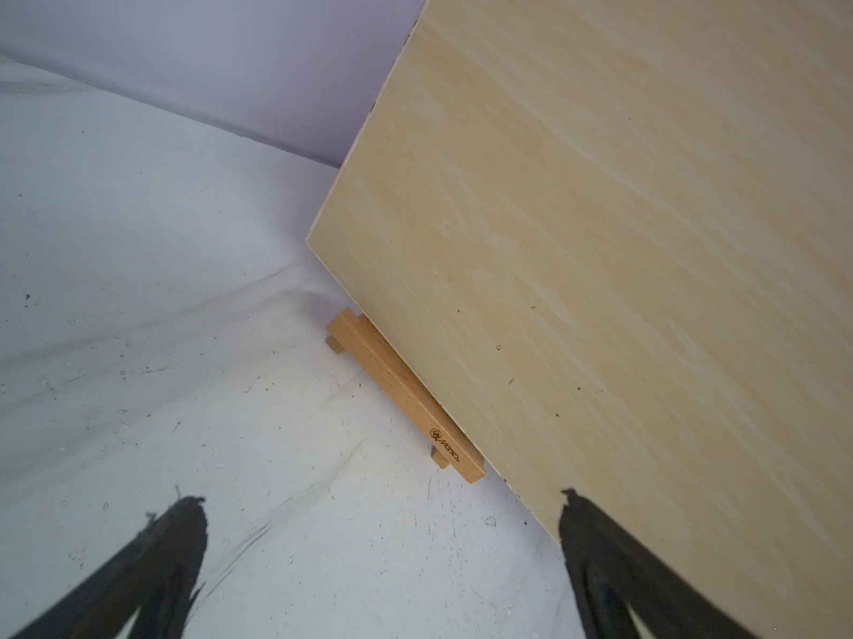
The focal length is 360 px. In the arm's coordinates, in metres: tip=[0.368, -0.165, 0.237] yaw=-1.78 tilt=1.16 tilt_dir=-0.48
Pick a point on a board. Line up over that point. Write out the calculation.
Board: pixel (612, 227)
Spot straight below the gripper: (227, 558)
Error right in the image ≈ 0.124 m
Error up in the image ≈ 0.140 m
Image right, in the arm's axes = (cos(yaw), sin(yaw)) = (cos(-1.78), sin(-1.78)) = (-0.208, -0.978)
Image up, in the arm's axes = (-sin(yaw), cos(yaw)) = (0.978, -0.208)
Move = error right * image right + error up * image up = 0.124 * (-0.208, -0.978) + 0.140 * (0.978, -0.208) = (0.111, -0.150) m
Goal = tip + move = (0.368, -0.165) + (0.111, -0.150) = (0.479, -0.315) m
Length of the move = sqrt(0.111^2 + (-0.150)^2) = 0.187 m
Lined up to begin with (within 0.02 m)? 0.187 >= 0.02, so no
